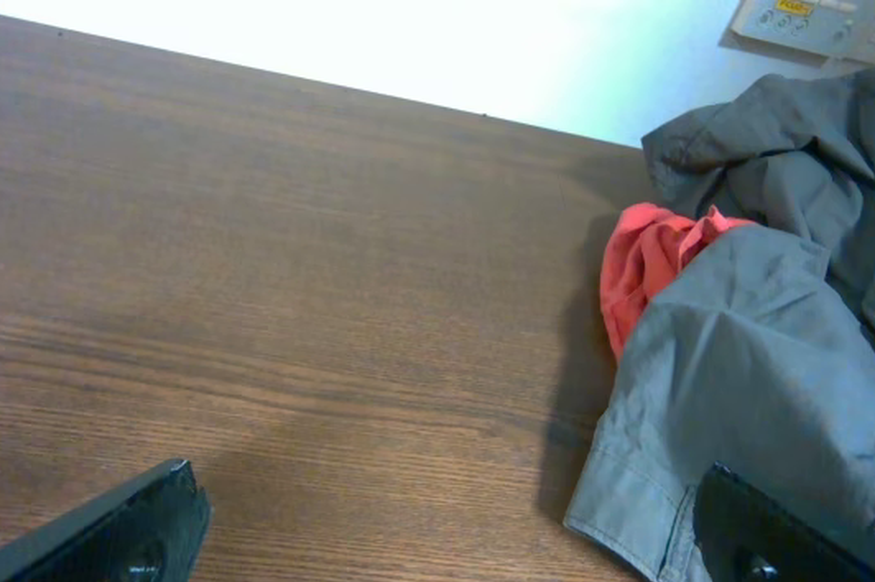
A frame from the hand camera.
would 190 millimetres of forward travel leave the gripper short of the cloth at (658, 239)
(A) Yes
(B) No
(A)
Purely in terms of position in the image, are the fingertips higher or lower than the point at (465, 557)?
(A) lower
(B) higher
(B)
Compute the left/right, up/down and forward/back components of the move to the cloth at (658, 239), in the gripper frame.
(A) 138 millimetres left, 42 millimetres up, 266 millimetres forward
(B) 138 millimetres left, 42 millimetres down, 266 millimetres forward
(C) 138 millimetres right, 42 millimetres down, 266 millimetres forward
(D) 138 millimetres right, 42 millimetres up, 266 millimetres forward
(C)
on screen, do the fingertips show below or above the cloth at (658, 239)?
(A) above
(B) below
(B)
